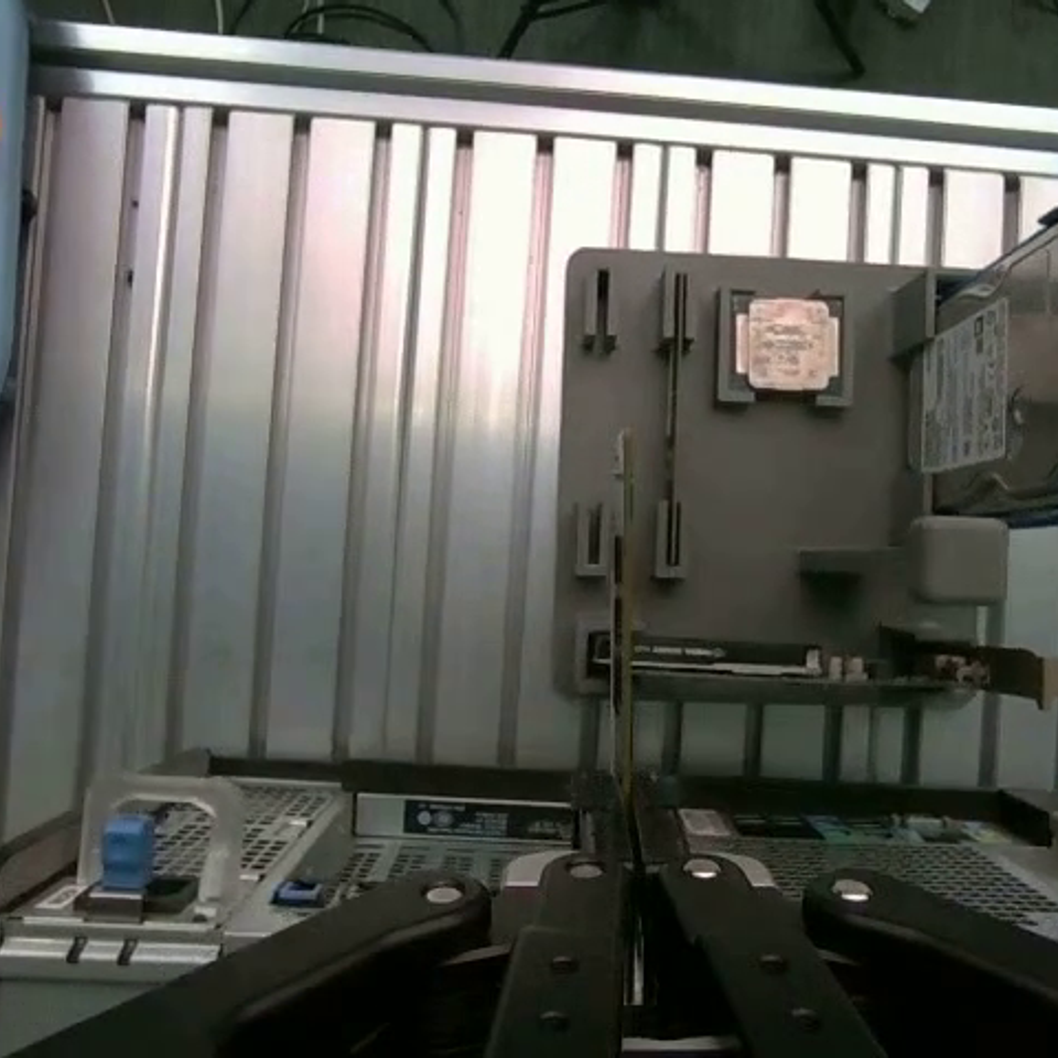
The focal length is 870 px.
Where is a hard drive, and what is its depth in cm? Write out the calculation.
Location: (1037, 373)
Opposite edges: (1035, 236), (1035, 514)
Apparent span = 514 - 236 = 278 px
Real span ≈ 10.4 cm
Distance = focal length × real span / apparent span = 870 × 10.4 / 278 = 32.5 cm
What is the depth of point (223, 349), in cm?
41.7
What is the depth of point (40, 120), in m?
0.415
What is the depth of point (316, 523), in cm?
41.6
